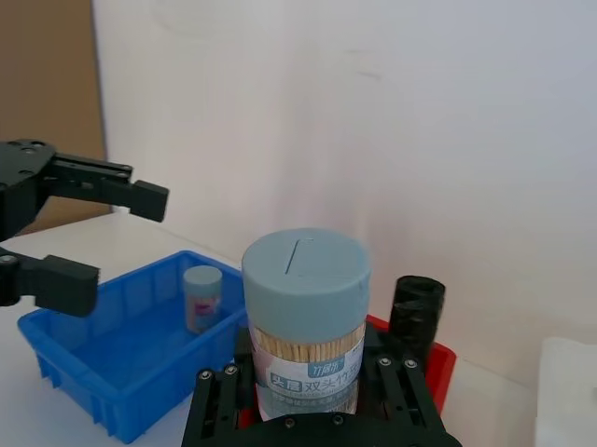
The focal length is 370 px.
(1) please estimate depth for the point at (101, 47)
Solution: The point at (101, 47) sits 726 millimetres from the camera.
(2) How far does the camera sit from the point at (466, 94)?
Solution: The distance from the camera to the point at (466, 94) is 416 millimetres.
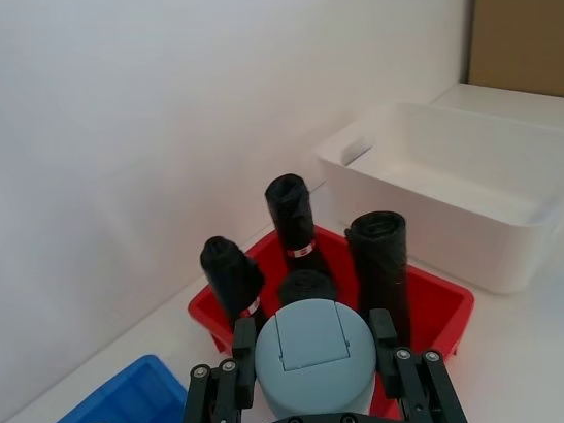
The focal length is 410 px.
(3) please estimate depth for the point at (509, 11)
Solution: The point at (509, 11) sits 775 millimetres from the camera.
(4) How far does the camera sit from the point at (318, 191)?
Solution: The distance from the camera to the point at (318, 191) is 685 millimetres.
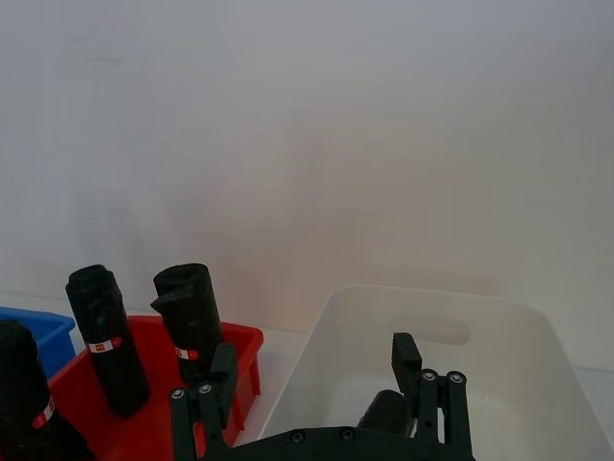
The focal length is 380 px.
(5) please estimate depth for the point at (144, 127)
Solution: The point at (144, 127) sits 460 millimetres from the camera.
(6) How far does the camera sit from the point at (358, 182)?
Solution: The distance from the camera to the point at (358, 182) is 413 millimetres.
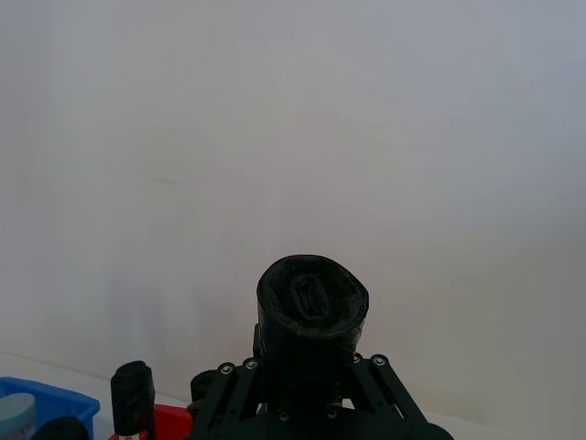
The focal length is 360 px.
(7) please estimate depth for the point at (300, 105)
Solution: The point at (300, 105) sits 442 millimetres from the camera.
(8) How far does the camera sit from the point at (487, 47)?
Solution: The distance from the camera to the point at (487, 47) is 370 millimetres.
